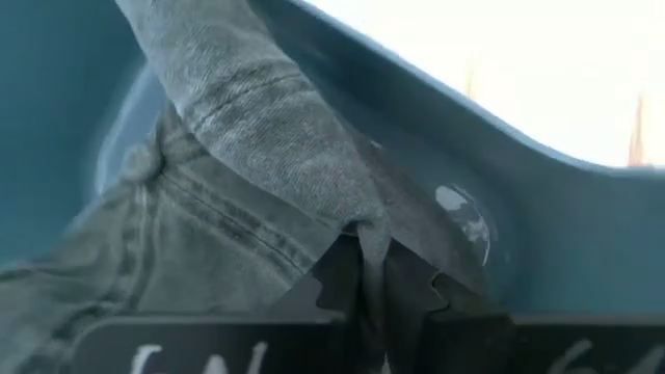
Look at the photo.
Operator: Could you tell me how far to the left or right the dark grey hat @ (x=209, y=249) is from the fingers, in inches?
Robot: Estimate: 2.6 in left.
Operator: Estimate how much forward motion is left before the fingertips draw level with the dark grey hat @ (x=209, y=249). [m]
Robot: 0.033 m more.
